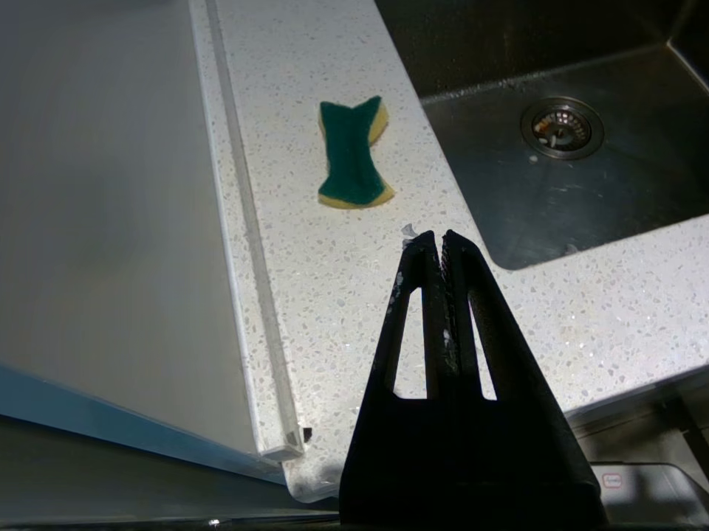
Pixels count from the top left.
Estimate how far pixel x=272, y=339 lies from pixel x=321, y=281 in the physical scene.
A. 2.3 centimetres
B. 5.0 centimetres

B

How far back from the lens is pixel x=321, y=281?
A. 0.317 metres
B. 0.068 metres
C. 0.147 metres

A

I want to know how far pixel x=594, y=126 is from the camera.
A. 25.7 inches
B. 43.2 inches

A

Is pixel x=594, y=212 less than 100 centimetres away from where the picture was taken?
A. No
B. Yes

B

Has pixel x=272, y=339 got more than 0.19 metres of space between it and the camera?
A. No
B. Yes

B

